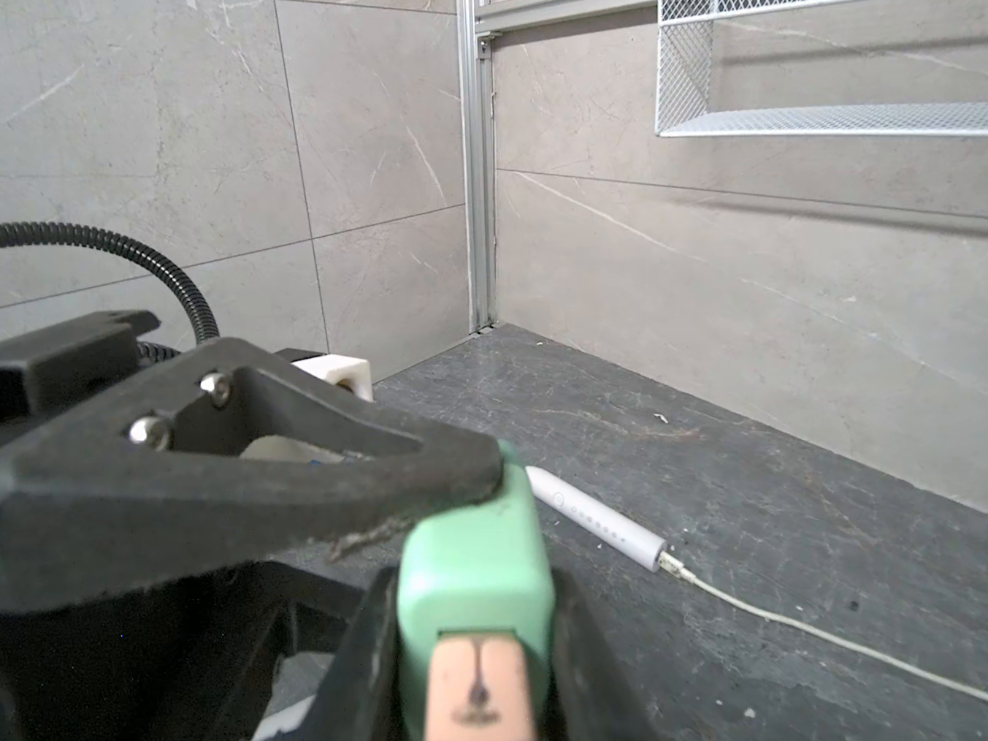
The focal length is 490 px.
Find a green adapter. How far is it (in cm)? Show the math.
Location: (472, 574)
Endpoints: (397, 595), (554, 590)
Size in the image = √((554 - 397)² + (595 - 590)²) = 157 px
Real size ≈ 2.4 cm
Distance from the camera = focal length × real size / size in the image = 490 × 2.4 / 157 = 7.5 cm
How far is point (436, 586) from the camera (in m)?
0.076
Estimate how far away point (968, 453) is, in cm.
42.0
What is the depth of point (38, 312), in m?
0.462
